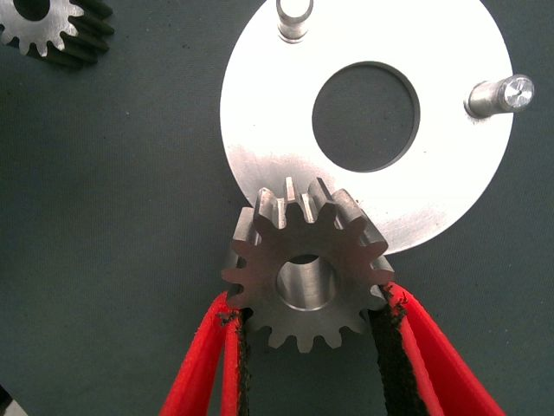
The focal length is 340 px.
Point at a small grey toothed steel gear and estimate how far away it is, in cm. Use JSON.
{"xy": [303, 298], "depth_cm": 8.7}
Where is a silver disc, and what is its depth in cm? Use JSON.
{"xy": [445, 47], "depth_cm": 14.4}
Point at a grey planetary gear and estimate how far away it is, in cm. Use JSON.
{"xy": [58, 30], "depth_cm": 12.9}
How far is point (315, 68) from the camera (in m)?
0.148
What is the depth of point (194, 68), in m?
0.155
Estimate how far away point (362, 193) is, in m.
0.160
